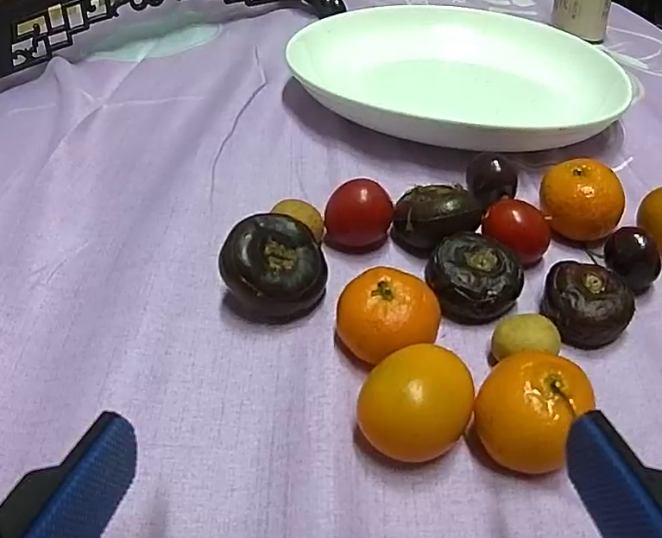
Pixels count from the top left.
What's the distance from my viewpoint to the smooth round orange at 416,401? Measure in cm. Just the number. 15.3
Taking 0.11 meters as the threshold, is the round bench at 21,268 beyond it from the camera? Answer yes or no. Yes
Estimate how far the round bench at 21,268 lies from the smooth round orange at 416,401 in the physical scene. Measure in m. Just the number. 0.210
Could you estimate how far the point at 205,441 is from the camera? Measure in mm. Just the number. 175
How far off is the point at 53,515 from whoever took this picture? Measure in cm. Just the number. 7.3
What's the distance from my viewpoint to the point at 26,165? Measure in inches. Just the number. 12.7
